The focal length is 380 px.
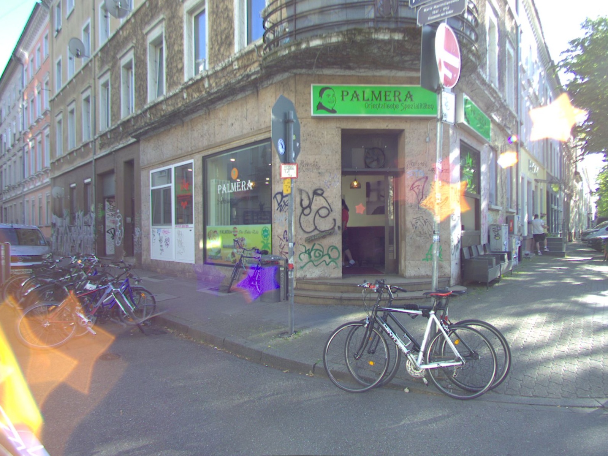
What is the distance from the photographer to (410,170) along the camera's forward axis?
748 cm

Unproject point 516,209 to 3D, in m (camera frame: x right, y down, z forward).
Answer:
(7.80, -0.67, 13.85)

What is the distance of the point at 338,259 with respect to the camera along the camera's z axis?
743cm

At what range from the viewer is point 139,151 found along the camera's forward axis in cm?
1277

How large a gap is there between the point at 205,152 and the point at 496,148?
8478 mm

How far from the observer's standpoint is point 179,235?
35.6 feet

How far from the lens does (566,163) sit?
34.6 m

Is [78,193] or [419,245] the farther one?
[78,193]

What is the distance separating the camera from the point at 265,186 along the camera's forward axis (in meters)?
15.5

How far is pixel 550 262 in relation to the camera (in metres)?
13.8

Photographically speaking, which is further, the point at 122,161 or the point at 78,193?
the point at 78,193

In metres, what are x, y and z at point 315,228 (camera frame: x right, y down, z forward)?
(0.23, 0.00, 7.39)

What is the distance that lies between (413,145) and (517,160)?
9.05 meters

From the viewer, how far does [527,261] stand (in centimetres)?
1393

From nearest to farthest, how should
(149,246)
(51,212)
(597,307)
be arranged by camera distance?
1. (597,307)
2. (149,246)
3. (51,212)

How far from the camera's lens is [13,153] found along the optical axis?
32478 millimetres

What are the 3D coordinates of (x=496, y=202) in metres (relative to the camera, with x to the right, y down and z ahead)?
(5.93, -0.75, 11.64)

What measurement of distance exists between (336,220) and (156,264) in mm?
6976

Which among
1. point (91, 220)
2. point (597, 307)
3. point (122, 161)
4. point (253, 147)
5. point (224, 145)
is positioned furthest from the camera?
point (91, 220)

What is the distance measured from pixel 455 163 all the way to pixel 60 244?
2107cm

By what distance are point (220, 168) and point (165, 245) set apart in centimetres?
305

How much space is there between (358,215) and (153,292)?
253 inches

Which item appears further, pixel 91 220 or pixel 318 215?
pixel 91 220
